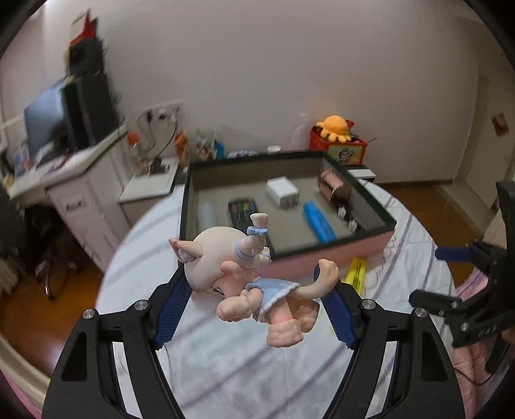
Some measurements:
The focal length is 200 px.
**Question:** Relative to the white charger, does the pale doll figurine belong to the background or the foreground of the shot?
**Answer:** the foreground

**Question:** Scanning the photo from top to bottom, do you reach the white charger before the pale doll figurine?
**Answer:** yes

